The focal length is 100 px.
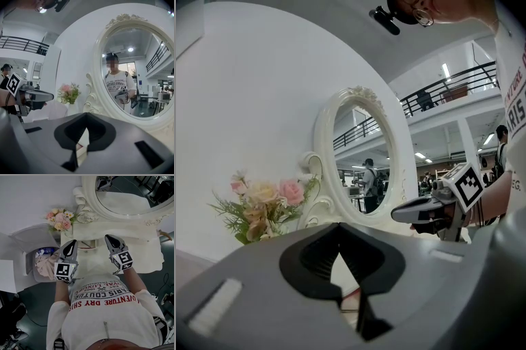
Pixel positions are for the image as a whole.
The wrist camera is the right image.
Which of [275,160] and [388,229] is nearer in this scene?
[275,160]

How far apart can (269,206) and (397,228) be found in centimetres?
59.0

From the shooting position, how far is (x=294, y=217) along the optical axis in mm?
184

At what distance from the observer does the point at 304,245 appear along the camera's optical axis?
0.060 metres

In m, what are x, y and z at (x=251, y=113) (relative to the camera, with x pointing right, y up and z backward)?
(-0.289, 0.185, -0.194)

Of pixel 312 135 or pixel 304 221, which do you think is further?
pixel 312 135

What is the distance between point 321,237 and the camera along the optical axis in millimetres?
75

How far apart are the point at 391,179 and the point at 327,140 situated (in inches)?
18.42

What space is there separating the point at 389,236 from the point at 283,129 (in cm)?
35.3

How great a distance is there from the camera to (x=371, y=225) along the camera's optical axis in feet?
1.329

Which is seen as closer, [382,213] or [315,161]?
[315,161]

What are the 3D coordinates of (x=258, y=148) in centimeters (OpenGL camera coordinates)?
(-25.0, 7.2, -21.2)

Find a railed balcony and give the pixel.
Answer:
(450, 85)

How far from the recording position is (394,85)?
10.625 feet

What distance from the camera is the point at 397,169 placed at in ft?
2.012

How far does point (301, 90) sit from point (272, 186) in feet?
1.297

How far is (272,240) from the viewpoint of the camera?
0.191ft

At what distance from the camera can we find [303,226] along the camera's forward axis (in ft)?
0.798
